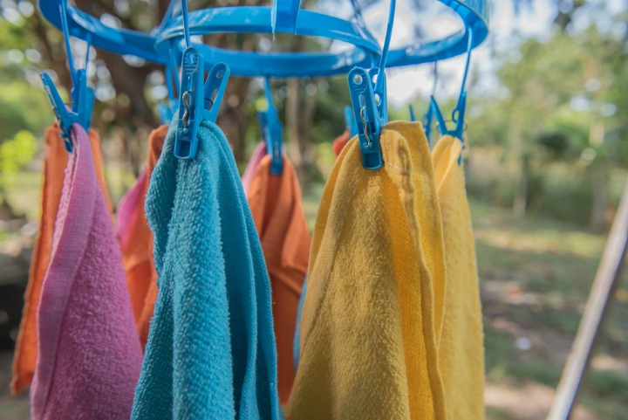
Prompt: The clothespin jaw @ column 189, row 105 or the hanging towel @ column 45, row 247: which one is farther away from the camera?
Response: The hanging towel

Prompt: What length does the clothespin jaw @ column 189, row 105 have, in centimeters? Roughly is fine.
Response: Approx. 6 centimeters

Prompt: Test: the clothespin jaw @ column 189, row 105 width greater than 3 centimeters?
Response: No

